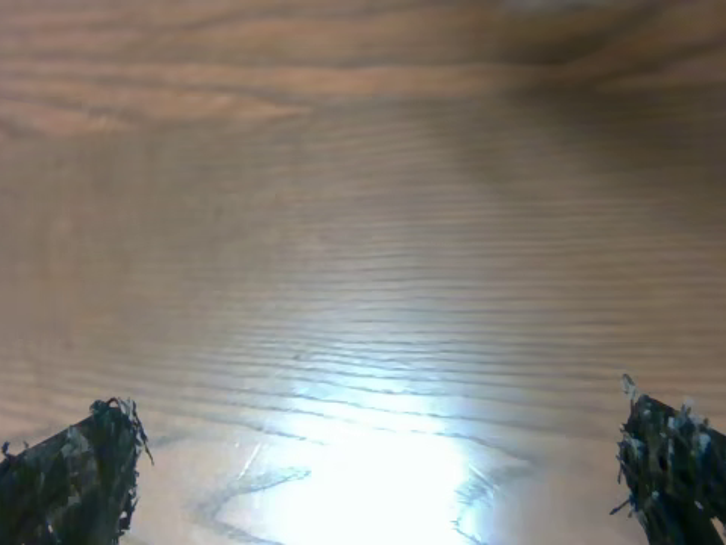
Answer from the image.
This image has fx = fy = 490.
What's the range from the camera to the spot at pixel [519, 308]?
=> 0.237 metres
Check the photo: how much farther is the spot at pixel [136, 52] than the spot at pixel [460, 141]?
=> 0.039 metres
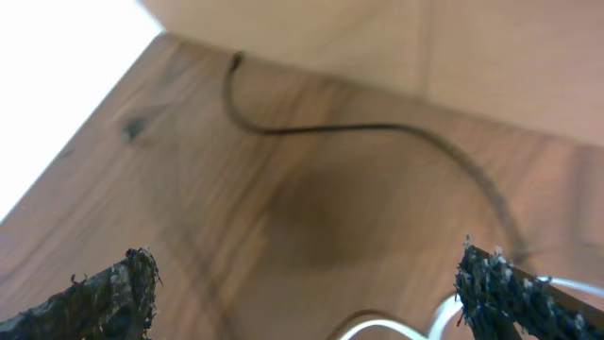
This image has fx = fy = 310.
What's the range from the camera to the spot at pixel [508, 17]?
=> 0.181 metres
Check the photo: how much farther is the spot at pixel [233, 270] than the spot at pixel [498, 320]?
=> 0.186 metres
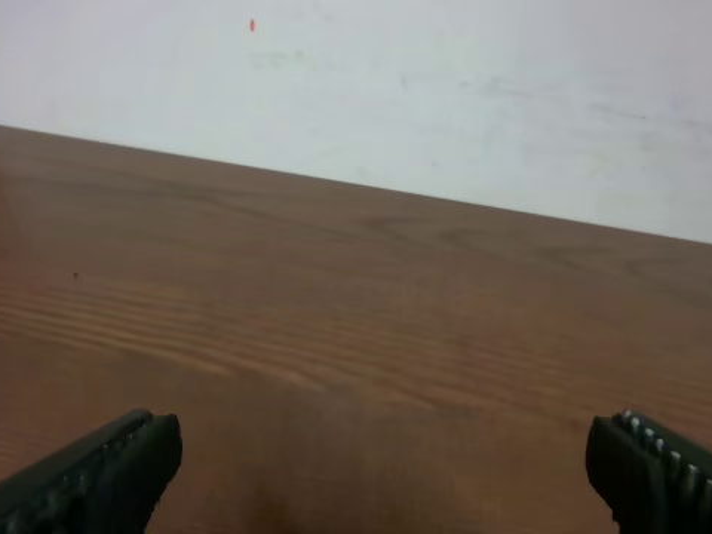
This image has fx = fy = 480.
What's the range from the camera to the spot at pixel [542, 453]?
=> 0.293 metres
